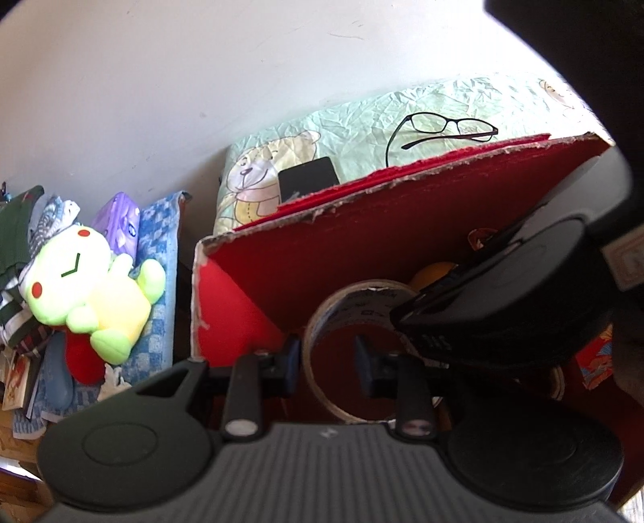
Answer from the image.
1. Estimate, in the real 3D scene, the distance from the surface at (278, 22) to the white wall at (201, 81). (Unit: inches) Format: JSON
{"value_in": 6.8}
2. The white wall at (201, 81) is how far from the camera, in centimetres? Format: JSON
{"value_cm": 43.0}
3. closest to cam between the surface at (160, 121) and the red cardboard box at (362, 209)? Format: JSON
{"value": "red cardboard box at (362, 209)"}
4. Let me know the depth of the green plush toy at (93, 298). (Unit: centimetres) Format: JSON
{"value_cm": 26.3}
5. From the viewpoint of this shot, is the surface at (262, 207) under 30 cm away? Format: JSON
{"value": false}
